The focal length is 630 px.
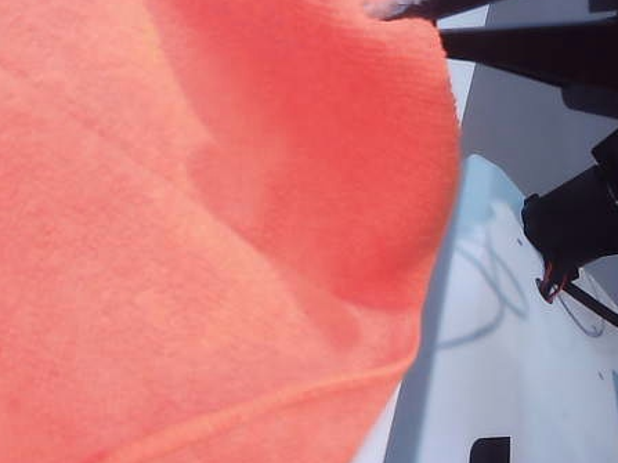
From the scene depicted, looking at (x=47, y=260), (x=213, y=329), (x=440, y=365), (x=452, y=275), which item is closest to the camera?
(x=47, y=260)

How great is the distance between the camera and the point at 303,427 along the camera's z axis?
181 mm

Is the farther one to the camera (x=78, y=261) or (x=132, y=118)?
(x=132, y=118)

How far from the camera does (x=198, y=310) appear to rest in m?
0.178

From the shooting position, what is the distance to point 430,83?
0.614ft

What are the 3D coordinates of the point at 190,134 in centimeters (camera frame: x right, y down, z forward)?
(-3.9, -3.2, 21.0)

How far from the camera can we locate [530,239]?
0.448 metres

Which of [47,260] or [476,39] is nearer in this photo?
[47,260]

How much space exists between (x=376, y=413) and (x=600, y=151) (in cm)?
31.2

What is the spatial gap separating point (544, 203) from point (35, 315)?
385mm

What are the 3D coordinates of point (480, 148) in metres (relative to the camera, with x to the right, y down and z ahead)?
(0.132, -0.064, 0.484)

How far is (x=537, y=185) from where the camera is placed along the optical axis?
0.527 metres

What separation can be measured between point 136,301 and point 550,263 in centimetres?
34.9

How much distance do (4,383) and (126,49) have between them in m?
0.119

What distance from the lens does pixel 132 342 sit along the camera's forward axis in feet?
0.516

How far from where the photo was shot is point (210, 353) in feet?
0.567

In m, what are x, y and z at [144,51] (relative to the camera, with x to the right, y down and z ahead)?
(-0.054, -0.059, 0.212)

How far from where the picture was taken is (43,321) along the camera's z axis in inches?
5.63

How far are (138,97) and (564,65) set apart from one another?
0.131 meters

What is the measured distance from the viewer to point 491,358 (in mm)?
322

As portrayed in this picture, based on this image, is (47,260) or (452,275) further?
(452,275)

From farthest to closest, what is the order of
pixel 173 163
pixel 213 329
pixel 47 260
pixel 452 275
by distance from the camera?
1. pixel 452 275
2. pixel 173 163
3. pixel 213 329
4. pixel 47 260

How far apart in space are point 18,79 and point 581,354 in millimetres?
369
